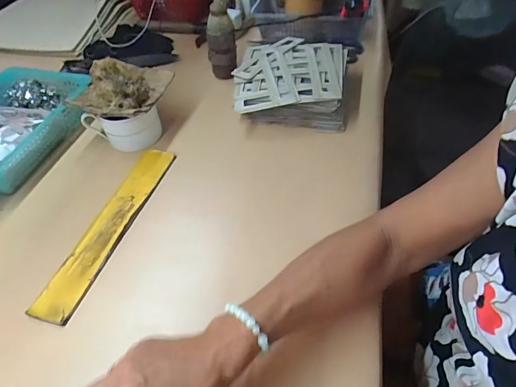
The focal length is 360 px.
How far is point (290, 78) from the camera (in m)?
0.581
